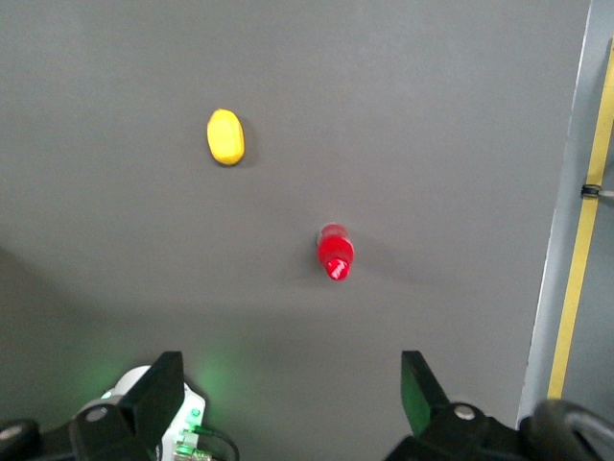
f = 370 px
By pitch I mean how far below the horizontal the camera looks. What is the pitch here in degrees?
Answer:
about 80 degrees
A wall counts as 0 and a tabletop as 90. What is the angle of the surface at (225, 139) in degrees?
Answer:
about 80 degrees
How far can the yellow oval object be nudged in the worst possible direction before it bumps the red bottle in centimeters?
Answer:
about 16.4 cm
